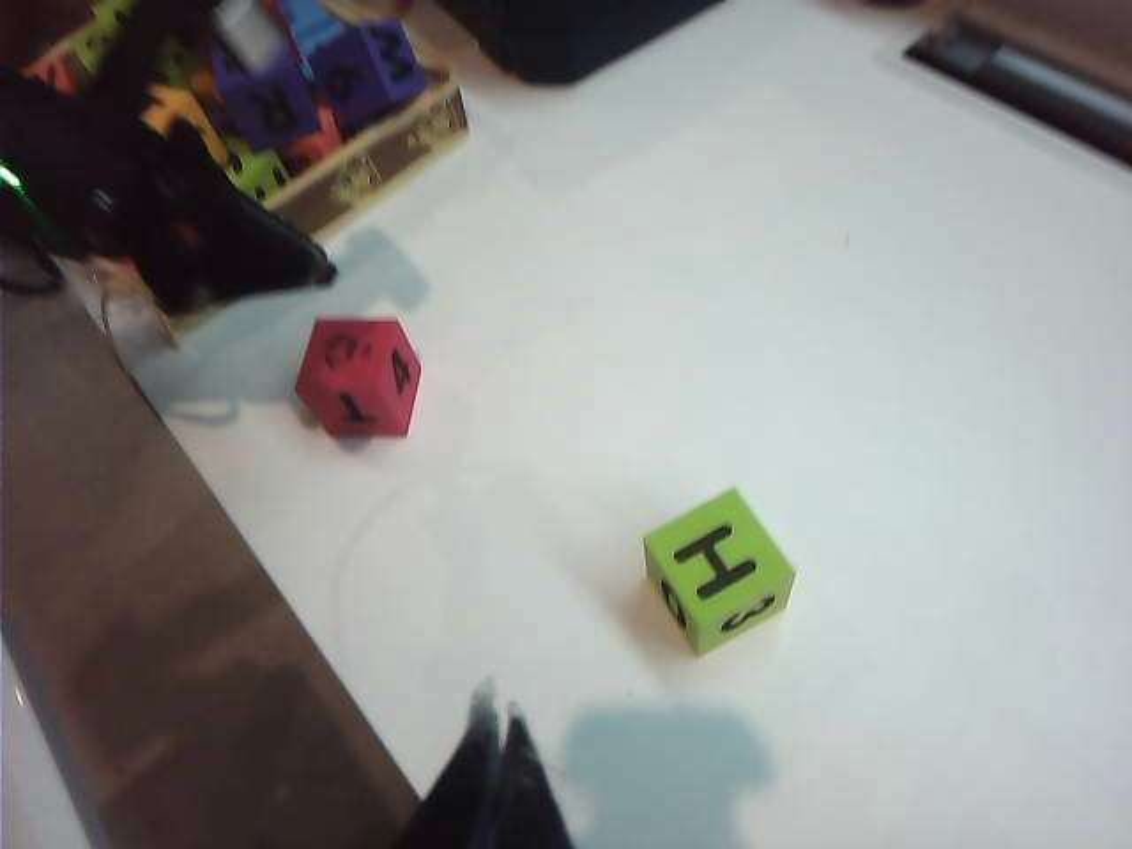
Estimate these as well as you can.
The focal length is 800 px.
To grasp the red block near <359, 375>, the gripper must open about 70 millimetres.
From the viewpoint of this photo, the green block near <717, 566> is 368 millimetres away.
